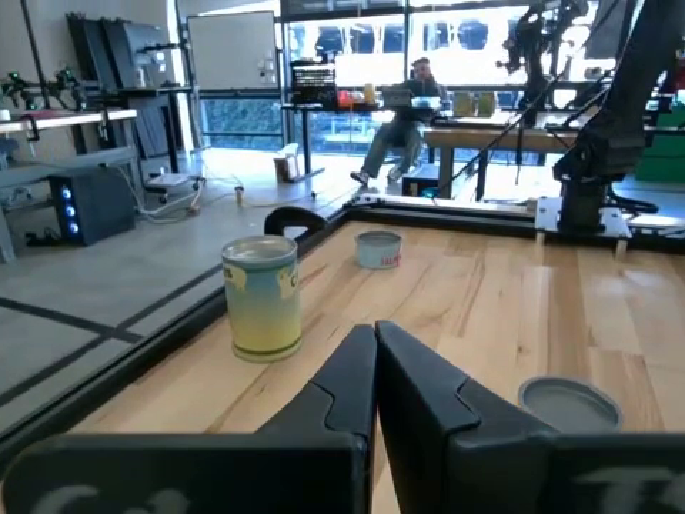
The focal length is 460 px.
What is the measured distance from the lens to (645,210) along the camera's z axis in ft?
2.556

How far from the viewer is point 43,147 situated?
3.329m

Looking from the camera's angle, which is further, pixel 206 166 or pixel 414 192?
pixel 206 166

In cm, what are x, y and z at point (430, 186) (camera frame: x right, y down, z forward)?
(50.6, -41.0, 271.3)

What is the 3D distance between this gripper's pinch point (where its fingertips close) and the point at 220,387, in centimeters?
30.9

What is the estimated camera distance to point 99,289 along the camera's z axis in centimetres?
251.7

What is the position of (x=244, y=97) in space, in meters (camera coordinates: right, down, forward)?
(-1.103, -1.782, 5.167)

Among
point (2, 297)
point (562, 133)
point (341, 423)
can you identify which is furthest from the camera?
point (2, 297)

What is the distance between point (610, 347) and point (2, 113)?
3.426m

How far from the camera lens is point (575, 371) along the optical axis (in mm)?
400

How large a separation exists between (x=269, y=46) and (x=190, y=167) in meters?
1.538

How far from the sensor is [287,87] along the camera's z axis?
4.854 m

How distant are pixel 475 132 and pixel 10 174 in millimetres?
2777

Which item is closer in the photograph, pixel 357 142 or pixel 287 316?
pixel 287 316

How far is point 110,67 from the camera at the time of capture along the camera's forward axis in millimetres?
3593

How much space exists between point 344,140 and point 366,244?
14.379ft

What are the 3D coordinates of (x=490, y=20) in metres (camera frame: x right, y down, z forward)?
(1.270, -2.040, 4.029)

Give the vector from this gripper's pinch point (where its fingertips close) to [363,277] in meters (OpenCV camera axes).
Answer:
(0.018, 0.006, 0.479)

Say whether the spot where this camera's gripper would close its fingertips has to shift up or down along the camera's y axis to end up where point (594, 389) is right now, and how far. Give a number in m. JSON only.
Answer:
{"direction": "down", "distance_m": 0.072}

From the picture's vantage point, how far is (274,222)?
2.384 feet

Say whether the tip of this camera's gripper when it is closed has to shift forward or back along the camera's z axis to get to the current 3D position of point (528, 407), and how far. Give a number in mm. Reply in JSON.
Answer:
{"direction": "forward", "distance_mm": 203}

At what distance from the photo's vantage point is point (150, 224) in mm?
3589

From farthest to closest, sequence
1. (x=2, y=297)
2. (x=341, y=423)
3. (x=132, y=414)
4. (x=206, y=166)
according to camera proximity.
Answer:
(x=206, y=166) → (x=2, y=297) → (x=132, y=414) → (x=341, y=423)

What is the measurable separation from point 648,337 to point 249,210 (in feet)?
11.866

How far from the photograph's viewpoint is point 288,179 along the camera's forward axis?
4834 millimetres

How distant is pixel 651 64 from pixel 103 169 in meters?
3.357
